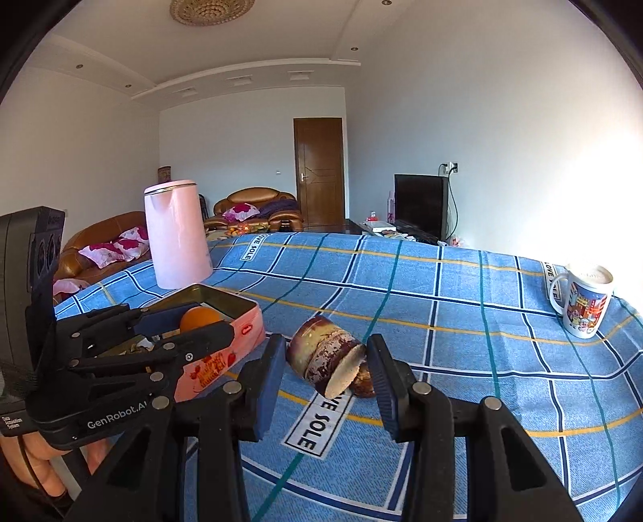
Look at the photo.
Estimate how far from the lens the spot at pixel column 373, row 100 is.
The camera is 2.57 m from the spot at pixel column 373, row 100.
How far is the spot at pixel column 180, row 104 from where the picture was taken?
I'd estimate 3.15 m.
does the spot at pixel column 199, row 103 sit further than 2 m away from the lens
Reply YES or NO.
YES.
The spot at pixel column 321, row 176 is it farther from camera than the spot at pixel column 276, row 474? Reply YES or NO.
YES.
